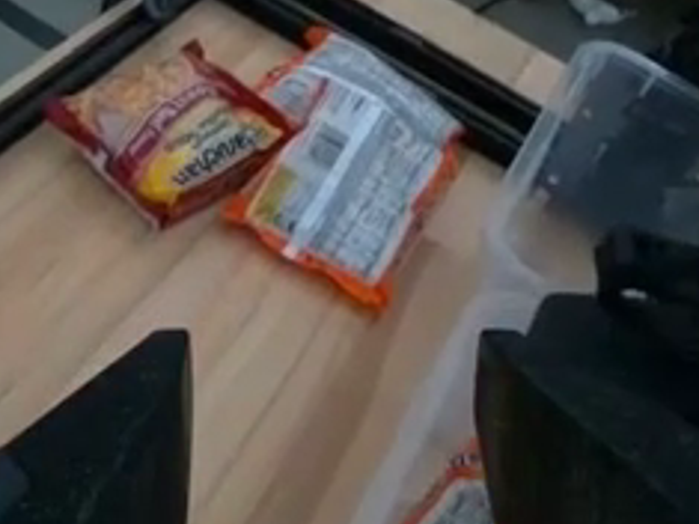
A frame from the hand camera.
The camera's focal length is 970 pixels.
- What is the depth value of pixel (403,203), in cm?
- 63.5 centimetres
- How long would a straight line from pixel (257,388) to pixel (340,367) be, in cm?
- 5.7 centimetres
- Pixel (156,269) is how far from the camera, in cm?
- 57.2 centimetres
- What's the depth of pixel (257,388) in this frame, in cm?
- 54.6 centimetres
- Could you work out the distance between pixel (156,269) and pixel (403,203), in cm?
- 16.8 centimetres
- Report the depth value at pixel (617,96). In cm, please.
- 63.6 centimetres
- How much distance lies between pixel (397,361) and pixel (212,144), point to point, in cm?
- 17.8 centimetres
